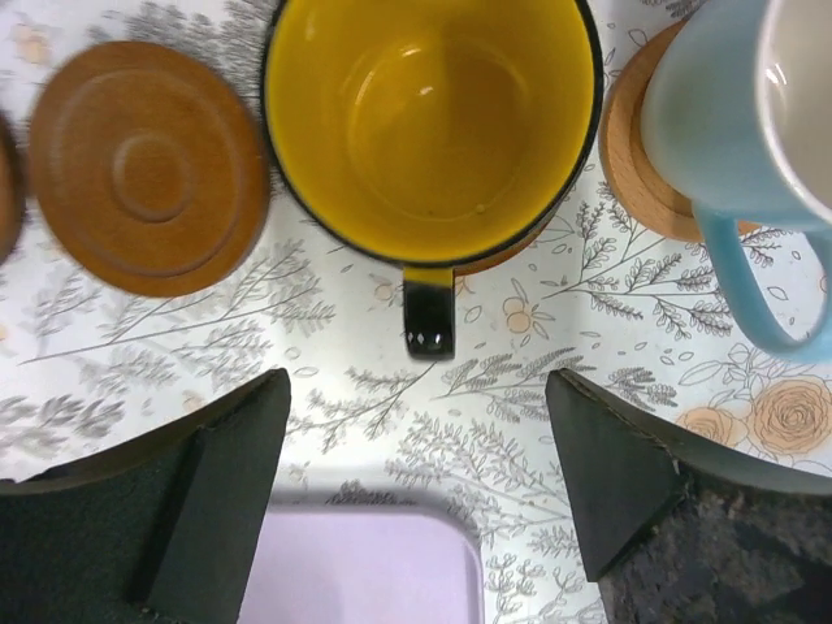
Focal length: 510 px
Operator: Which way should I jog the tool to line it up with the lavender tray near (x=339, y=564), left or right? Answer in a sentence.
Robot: From the hand's current position, the lavender tray near (x=339, y=564) is to the left.
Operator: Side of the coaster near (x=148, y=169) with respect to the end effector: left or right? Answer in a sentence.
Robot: The coaster near (x=148, y=169) is positioned to the gripper's left.
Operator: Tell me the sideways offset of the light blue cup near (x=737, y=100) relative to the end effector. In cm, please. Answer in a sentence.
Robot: With respect to the gripper tips, the lateral displacement of the light blue cup near (x=737, y=100) is 7.4 cm right.
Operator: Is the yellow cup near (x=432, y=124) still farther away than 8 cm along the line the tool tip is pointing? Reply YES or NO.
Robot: YES
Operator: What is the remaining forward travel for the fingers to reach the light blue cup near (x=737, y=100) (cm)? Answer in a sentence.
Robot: The forward distance from the fingertips along the tool axis to the light blue cup near (x=737, y=100) is 3.2 cm.
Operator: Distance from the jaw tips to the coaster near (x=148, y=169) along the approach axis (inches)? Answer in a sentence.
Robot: Along the tool axis, the coaster near (x=148, y=169) sits beyond the tool tip by 4.5 in.
